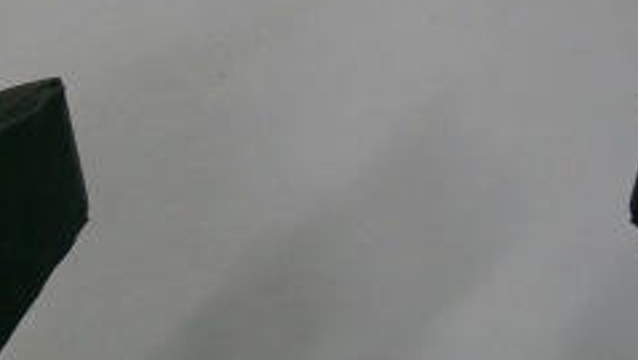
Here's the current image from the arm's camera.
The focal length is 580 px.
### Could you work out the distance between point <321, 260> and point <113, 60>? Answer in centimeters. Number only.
9

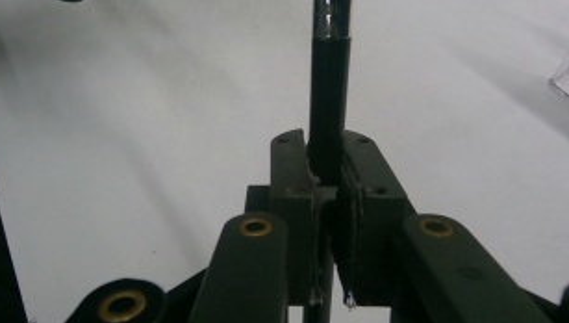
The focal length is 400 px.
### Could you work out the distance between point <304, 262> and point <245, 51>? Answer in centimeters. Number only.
22

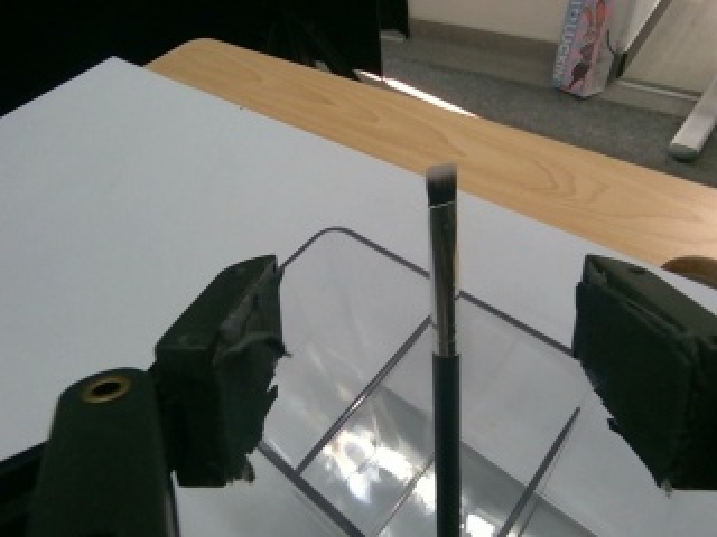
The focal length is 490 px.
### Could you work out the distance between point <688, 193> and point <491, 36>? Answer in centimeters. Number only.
153

